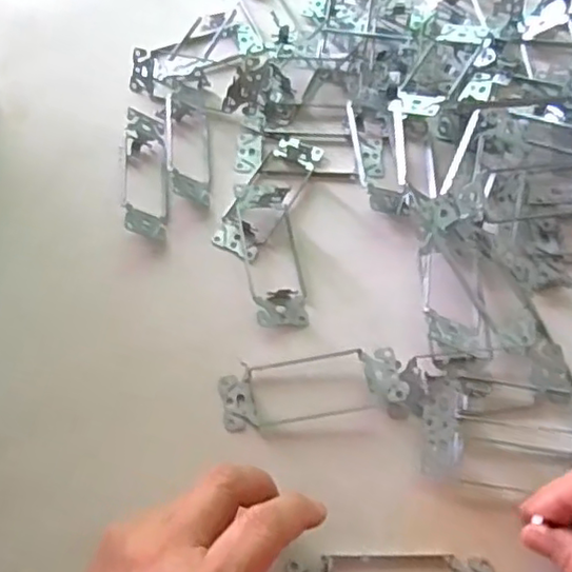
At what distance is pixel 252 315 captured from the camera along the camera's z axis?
16.79 inches

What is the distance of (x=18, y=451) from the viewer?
1.262ft

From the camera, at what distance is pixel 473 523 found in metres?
0.38

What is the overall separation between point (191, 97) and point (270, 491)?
12.05 inches

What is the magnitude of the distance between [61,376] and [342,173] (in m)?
0.24

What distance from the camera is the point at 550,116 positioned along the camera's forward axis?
0.50 m

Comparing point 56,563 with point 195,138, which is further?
point 195,138

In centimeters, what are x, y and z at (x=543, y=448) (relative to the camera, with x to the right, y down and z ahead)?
(14.2, 9.0, 39.6)

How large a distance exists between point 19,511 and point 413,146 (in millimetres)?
360

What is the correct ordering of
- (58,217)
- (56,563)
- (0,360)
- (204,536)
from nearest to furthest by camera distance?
(204,536)
(56,563)
(0,360)
(58,217)

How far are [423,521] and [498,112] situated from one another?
0.886 feet

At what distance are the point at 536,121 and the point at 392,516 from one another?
0.29 m

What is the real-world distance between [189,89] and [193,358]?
21.9 centimetres

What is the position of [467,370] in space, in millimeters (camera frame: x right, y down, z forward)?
(106, 50, 416)

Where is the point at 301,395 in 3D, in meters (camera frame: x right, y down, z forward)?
(0.008, 0.066, 0.407)

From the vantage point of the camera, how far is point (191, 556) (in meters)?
0.30

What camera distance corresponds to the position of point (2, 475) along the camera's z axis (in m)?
0.38

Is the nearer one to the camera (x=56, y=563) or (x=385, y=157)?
(x=56, y=563)

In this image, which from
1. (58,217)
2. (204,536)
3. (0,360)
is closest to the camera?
(204,536)

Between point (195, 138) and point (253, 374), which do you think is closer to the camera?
point (253, 374)

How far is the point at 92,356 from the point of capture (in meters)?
0.41

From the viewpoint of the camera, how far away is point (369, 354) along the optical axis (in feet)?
1.34

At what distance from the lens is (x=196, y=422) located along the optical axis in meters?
0.40
